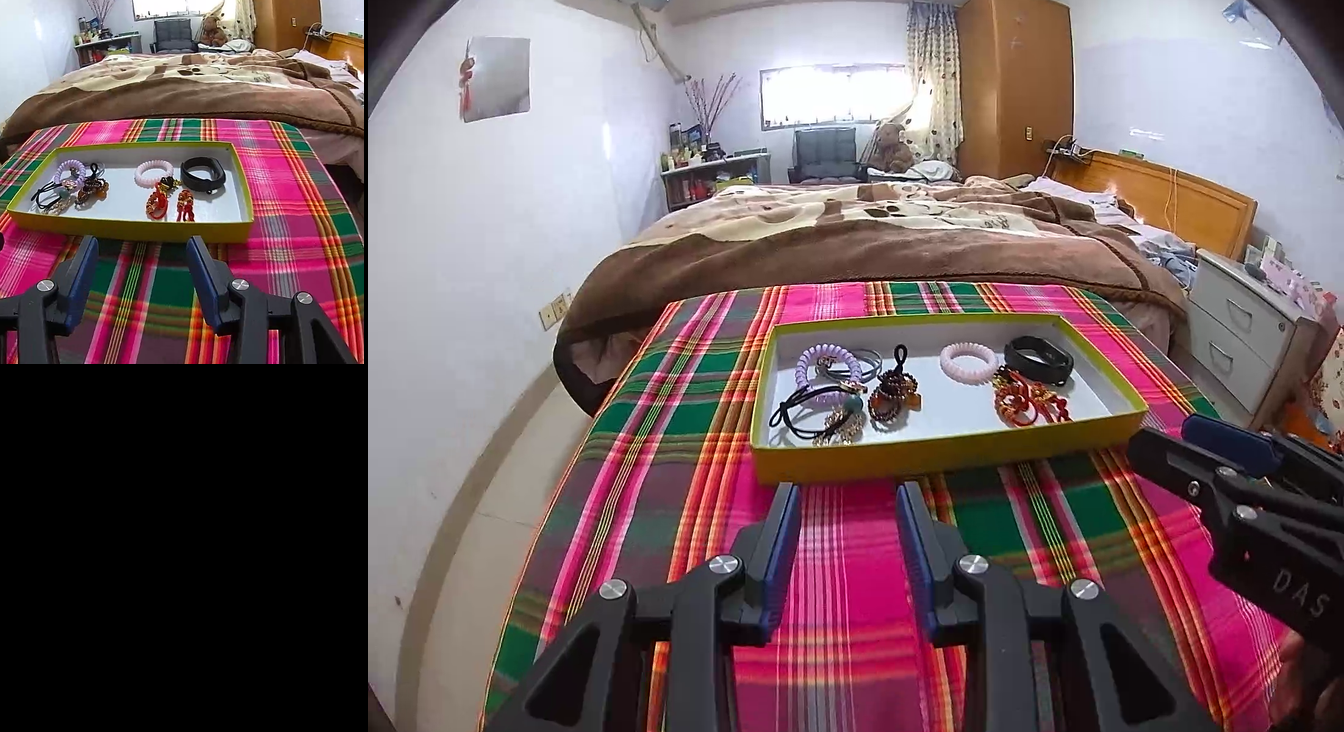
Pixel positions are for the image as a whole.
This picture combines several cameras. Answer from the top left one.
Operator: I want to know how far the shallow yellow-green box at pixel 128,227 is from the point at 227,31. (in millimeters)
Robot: Around 2920mm, point to point.
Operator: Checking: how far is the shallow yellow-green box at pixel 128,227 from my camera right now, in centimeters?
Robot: 20.9cm, roughly.
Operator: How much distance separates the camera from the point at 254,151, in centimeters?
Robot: The point at 254,151 sits about 36.0cm away.
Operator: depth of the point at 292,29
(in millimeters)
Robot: About 1643mm from the camera.
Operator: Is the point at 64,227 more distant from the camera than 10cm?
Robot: yes
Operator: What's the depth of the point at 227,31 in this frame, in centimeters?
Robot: Roughly 231.9cm from the viewpoint.
